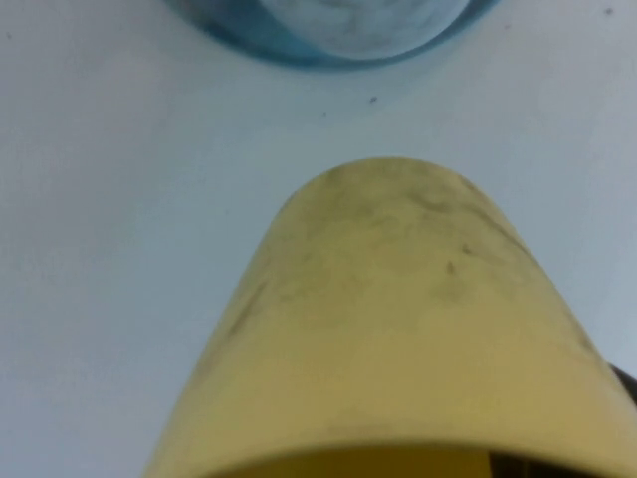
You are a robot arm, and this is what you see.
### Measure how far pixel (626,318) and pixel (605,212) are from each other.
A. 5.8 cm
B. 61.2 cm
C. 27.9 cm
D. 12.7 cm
A

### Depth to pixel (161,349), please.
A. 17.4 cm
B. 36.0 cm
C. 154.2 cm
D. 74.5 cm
B

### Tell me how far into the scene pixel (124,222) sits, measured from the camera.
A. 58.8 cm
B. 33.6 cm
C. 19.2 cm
B

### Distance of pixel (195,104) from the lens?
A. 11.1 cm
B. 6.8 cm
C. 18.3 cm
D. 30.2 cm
D

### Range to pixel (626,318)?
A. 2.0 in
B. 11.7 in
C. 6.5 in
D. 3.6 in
B

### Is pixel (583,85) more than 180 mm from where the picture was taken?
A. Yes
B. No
A

